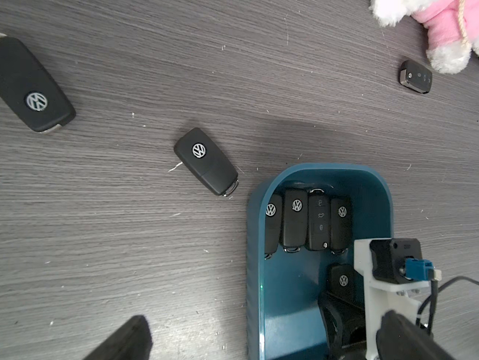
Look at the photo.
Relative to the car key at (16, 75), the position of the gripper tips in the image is lower.
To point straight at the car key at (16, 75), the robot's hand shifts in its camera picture up.
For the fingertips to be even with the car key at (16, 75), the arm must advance 13.6 centimetres.
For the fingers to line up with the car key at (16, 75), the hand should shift 18.1 centimetres left.
